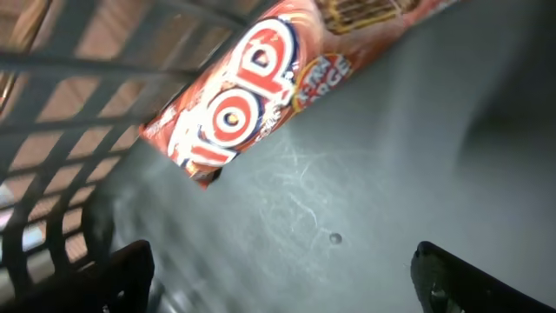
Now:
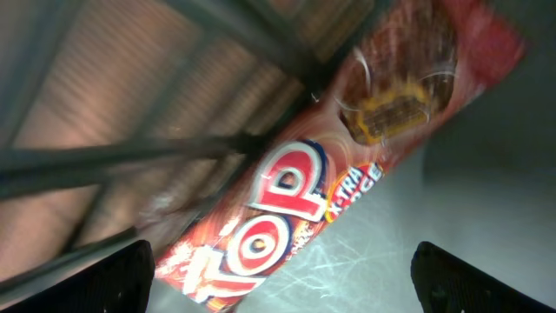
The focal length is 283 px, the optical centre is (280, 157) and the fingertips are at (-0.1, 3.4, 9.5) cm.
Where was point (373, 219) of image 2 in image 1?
[338, 117]
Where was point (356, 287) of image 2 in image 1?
[314, 179]
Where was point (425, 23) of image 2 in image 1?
out of view
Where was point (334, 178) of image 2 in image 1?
[303, 64]
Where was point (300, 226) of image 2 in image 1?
[269, 107]
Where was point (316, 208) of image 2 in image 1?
[286, 93]
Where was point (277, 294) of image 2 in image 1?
[249, 176]
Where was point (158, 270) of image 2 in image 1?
[148, 131]
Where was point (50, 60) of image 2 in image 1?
out of view
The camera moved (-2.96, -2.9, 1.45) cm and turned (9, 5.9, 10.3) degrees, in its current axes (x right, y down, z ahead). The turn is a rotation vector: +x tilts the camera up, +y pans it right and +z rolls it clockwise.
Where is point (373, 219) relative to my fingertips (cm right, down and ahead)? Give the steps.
Match in image 1: (338, 117)
Lens distortion: small
With the camera's turn undone = (338, 117) rotated by (-9, -5.9, -10.3) degrees = (304, 155)
Shift in x = 304 − 373 = -69 px
Pixels from centre = 304 − 280 = 24 px
Depth = (focal length × move right − pixels from centre × move ahead) / shift = (283 × (-2.96) − 24 × 1.45) / (-69) = (-837.68 − 34.8) / (-69) = -872.48 / (-69) = 12.6 cm
Right of the camera = (x − centre x) × depth / focal length = (373 − 280) × 12.6 / 283 = 4.1 cm
Down from the camera = (y − centre y) × depth / focal length = (219 − 157) × 12.6 / 283 = 2.8 cm
From the fingertips = (right, down, depth) − fingertips = (4.1, 2.8, 12.6) − (-0.1, 3.4, 9.5) = (4.2, -0.6, 3.1) cm
Between the fingers? no
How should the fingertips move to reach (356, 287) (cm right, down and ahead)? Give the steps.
Match in image 1: (314, 179)
Lens distortion: small
With the camera's turn undone = (314, 179) rotated by (-9, -5.9, -10.3) degrees = (293, 220)
Shift in y = 220 − 287 = -67 px
Pixels from centre = 220 − 157 = 63 px
Depth = (focal length × move down − pixels from centre × move ahead) / shift = (283 × (-2.9) − 63 × 1.45) / (-67) = (-820.7 − 91.35) / (-67) = -912.05 / (-67) = 13.6 cm
Right of the camera = (x − centre x) × depth / focal length = (356 − 280) × 13.6 / 283 = 3.7 cm
Down from the camera = (y − centre y) × depth / focal length = (287 − 157) × 13.6 / 283 = 6.2 cm
From the fingertips = (right, down, depth) − fingertips = (3.7, 6.2, 13.6) − (-0.1, 3.4, 9.5) = (3.8, 2.8, 4.1) cm
Between the fingers? no
